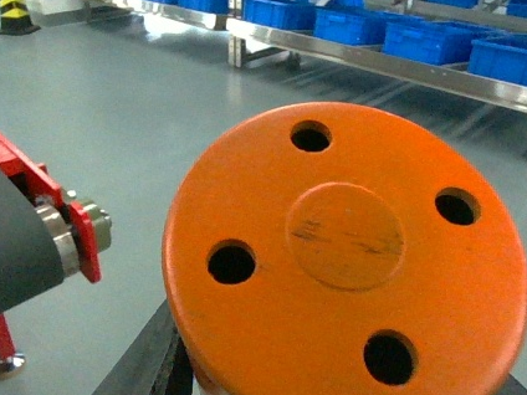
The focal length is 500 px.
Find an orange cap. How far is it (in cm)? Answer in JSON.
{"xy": [346, 266], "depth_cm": 6.3}
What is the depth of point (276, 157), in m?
0.068
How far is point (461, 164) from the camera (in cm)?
7.0
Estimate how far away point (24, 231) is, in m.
0.489
